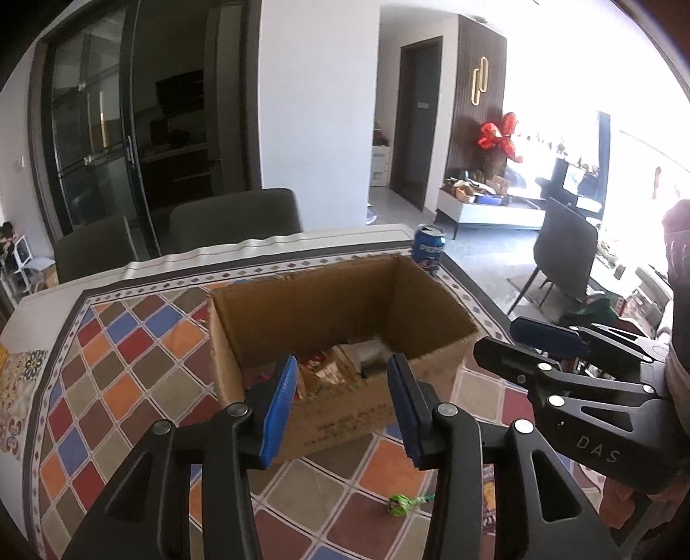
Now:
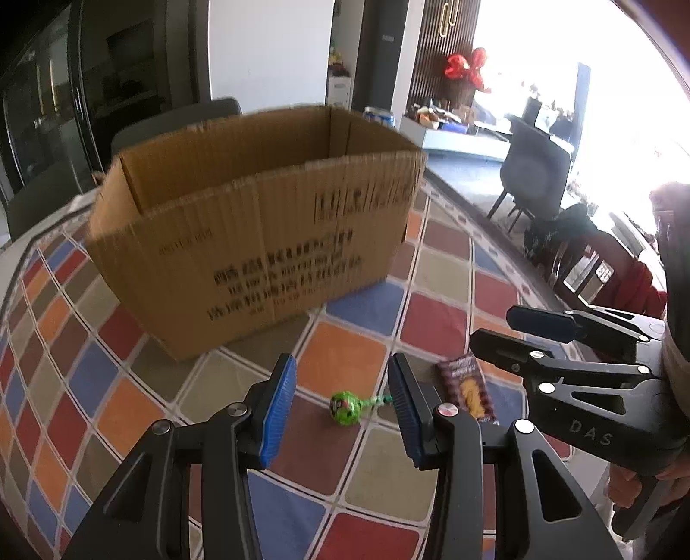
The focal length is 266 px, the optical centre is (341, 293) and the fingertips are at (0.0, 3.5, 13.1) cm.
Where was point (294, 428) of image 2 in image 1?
[357, 515]
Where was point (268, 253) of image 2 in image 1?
[358, 411]
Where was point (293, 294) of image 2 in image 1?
[365, 425]
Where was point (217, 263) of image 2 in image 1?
[321, 421]
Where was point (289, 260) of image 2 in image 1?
[372, 413]
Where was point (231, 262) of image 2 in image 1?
[332, 420]
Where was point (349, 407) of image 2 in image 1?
[402, 505]
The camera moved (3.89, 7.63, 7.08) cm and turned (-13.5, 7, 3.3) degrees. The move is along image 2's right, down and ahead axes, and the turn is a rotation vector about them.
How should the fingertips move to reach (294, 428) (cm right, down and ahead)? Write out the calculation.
Match in image 1: (357, 515)
Lens distortion: too large to triangulate
Estimated depth ≈ 18.5 cm
Right of the camera ≈ -3.6 cm
Down from the camera ≈ 10.6 cm
Offset = (right, down, depth) - fingertips = (-3.6, 10.6, 18.5) - (0.0, 3.5, 13.1) = (-3.6, 7.1, 5.4) cm
Between the fingers? no
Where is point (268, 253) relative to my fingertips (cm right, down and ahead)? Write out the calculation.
Match in image 1: (358, 411)
Lens distortion: too large to triangulate
Estimated depth ≈ 16.4 cm
Right of the camera ≈ -4.7 cm
Down from the camera ≈ -2.6 cm
Offset = (right, down, depth) - fingertips = (-4.7, -2.6, 16.4) - (0.0, 3.5, 13.1) = (-4.7, -6.1, 3.3) cm
Between the fingers? no
